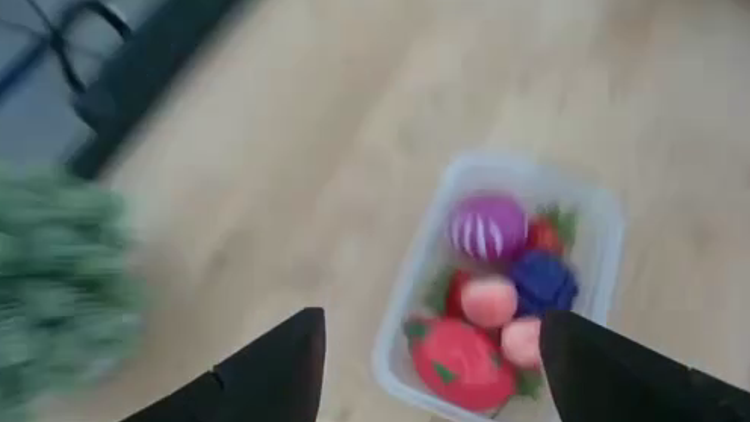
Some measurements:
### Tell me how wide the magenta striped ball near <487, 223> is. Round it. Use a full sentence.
The width across the magenta striped ball near <487, 223> works out to 5 cm.

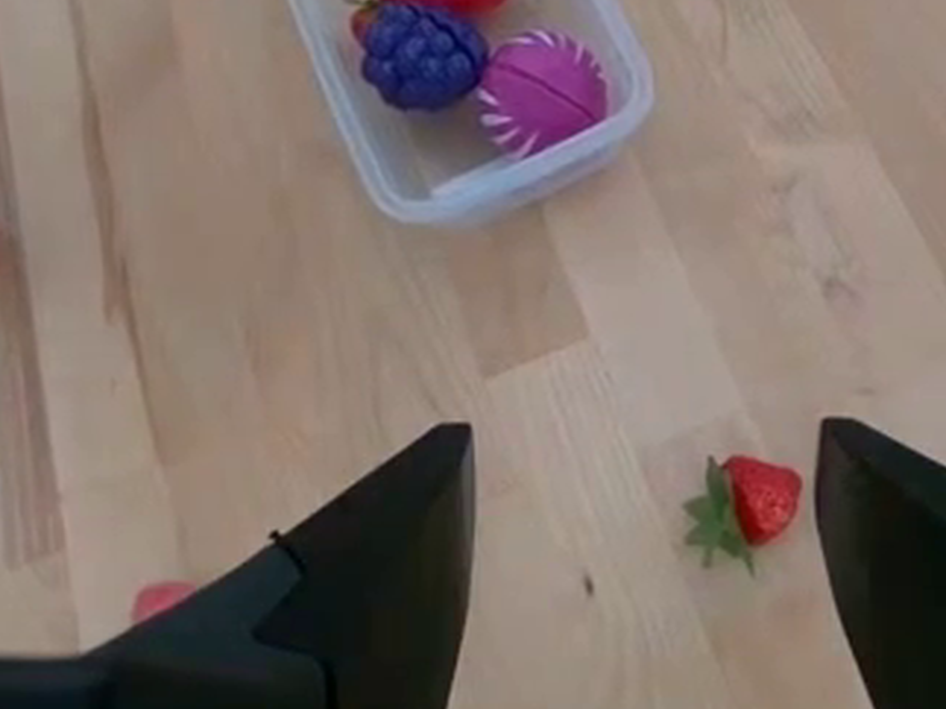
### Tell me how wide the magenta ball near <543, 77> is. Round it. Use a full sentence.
The width across the magenta ball near <543, 77> works out to 5 cm.

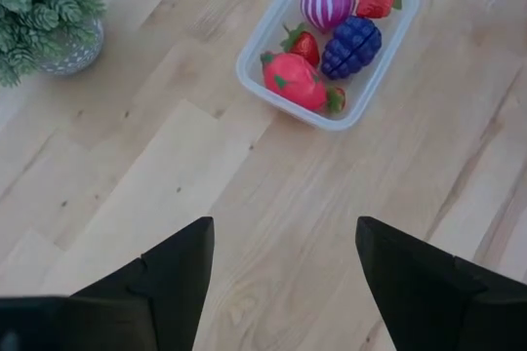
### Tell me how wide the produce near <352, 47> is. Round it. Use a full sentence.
The width across the produce near <352, 47> works out to 4 cm.

